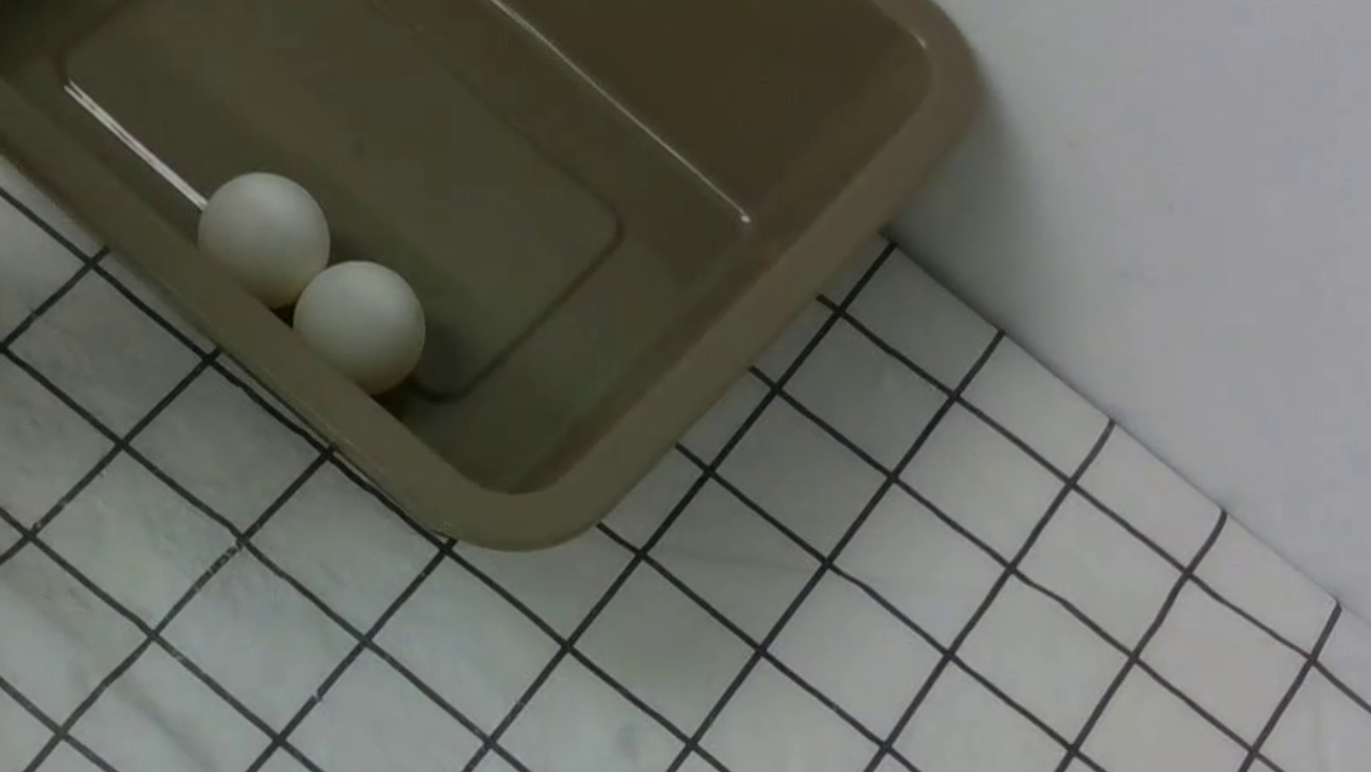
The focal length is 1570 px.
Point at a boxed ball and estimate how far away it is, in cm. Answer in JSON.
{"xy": [263, 238], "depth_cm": 46.6}
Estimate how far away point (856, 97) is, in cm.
48.4
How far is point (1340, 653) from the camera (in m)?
0.524
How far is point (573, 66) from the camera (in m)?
0.545
